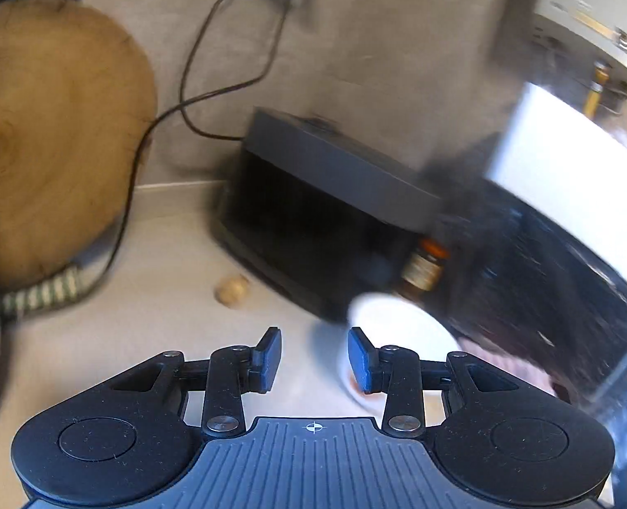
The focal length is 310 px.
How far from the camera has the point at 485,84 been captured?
24.22 inches

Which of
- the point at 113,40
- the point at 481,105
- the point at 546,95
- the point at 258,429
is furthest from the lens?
the point at 481,105

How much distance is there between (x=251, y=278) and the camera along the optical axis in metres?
0.442

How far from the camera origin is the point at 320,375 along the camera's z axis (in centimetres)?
32.8

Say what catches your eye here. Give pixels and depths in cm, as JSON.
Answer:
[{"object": "pale desk", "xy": [147, 317], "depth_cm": 30.2}]

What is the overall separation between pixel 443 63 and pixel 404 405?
645 millimetres

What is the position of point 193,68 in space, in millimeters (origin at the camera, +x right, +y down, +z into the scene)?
(-191, -297, 400)

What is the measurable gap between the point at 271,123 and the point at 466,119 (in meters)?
0.508

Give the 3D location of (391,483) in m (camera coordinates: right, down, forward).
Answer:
(0.015, 0.043, 0.045)

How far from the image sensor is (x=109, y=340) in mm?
252

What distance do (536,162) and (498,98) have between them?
1.430 feet

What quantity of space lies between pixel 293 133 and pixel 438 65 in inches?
15.31

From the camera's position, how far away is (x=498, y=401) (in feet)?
0.199

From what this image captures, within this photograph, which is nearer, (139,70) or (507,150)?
(139,70)

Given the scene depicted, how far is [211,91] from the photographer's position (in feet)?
1.507

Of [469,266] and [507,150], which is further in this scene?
[469,266]

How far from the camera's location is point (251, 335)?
1.127 ft

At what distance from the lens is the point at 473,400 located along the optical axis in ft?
0.208
